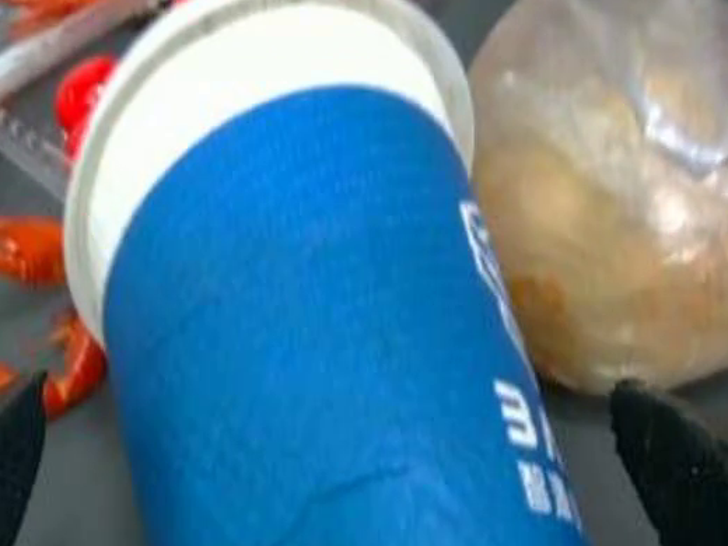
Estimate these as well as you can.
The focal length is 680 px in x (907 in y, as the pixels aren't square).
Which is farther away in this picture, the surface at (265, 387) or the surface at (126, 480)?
the surface at (126, 480)
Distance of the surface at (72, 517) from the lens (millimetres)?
~162 millimeters
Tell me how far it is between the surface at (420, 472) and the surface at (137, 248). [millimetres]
~57 millimeters
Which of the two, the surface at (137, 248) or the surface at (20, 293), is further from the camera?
the surface at (20, 293)
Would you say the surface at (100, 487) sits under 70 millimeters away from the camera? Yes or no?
no
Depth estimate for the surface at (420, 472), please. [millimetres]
~88 millimeters
